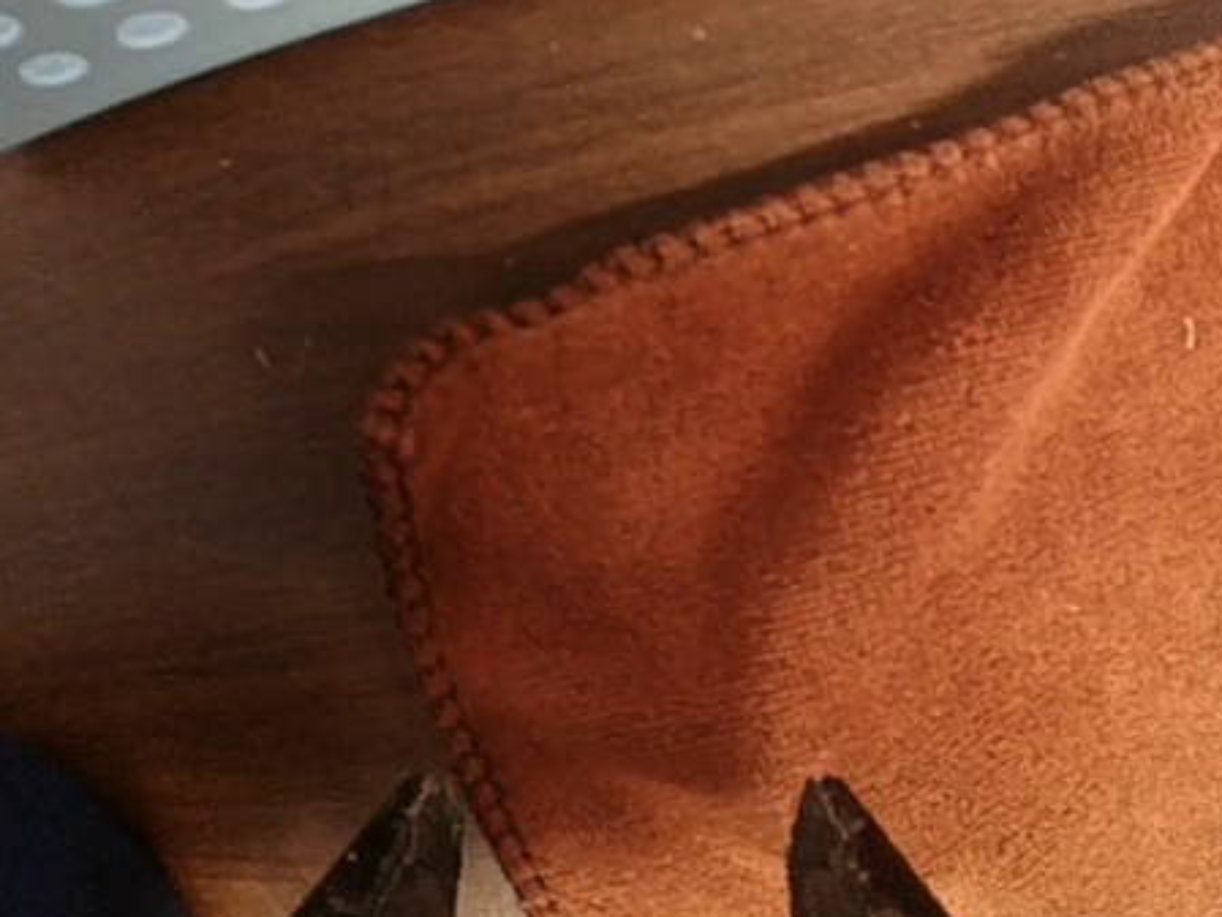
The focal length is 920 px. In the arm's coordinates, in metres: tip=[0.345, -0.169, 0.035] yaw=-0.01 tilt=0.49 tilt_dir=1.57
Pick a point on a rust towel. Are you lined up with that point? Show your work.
Rust towel: pixel (997, 480)
Where the gripper would land: (621, 748)
Error right in the image ≈ 0.052 m
Error up in the image ≈ 0.037 m
Image right, in the arm's axes = (cos(yaw), sin(yaw)) = (cos(-0.01), sin(-0.01)) = (1.000, -0.010)
Image up, in the arm's axes = (-sin(yaw), cos(yaw)) = (0.010, 1.000)
Move = error right × image right + error up × image up = 0.052 × (1.000, -0.010) + 0.037 × (0.010, 1.000) = (0.052, 0.036) m
New position = tip + move = (0.345, -0.169) + (0.052, 0.036) = (0.397, -0.133) m
Length of the move = √(0.052² + 0.036²) = 0.063 m
Lined up (within 0.02 m)? 0.063 ≥ 0.02, so no
